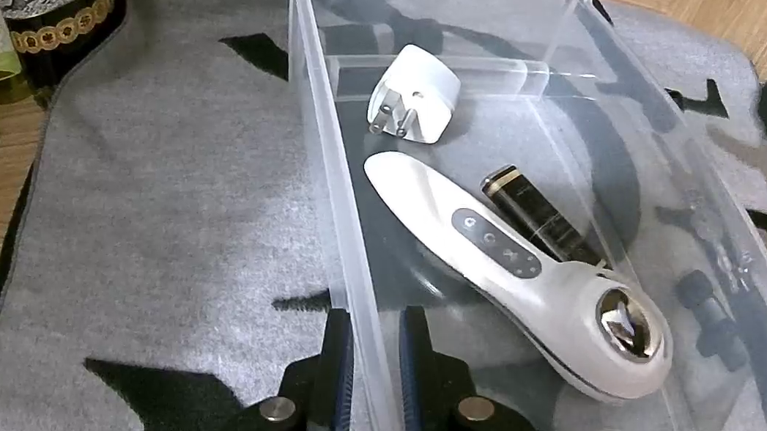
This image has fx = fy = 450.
Input: Going by the image alone, is the white plug adapter near <415, 94> on the right or the left of the black-and-gold lighter near <539, 212>?
A. left B. right
Output: A. left
Input: Toward the black-and-gold lighter near <539, 212> in the image: is the white plug adapter near <415, 94> moved up or down?
A. down B. up
Output: A. down
Input: Considering the gripper fingers open to 8 centimeters, is the white plug adapter near <415, 94> narrow enough to fit between them?
A. Yes B. No
Output: A. Yes
